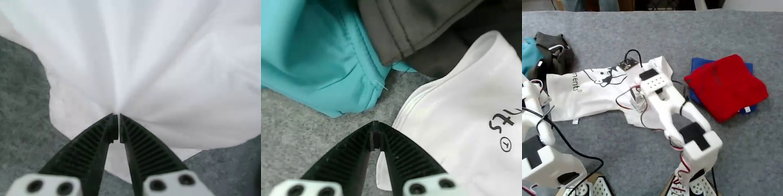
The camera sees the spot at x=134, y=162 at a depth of 9.2 cm.
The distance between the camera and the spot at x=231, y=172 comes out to 16.5 cm.
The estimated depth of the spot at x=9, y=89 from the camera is 13.9 cm.
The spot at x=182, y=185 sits 7.5 cm from the camera.
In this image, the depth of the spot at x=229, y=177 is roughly 16.9 cm.
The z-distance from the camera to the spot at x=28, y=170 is 17.6 cm.
